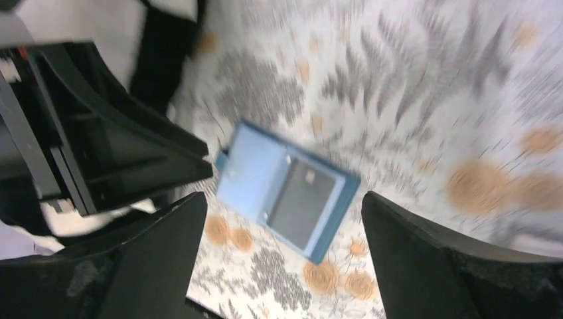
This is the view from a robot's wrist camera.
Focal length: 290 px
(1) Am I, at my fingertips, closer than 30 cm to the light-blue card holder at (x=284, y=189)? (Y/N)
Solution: Y
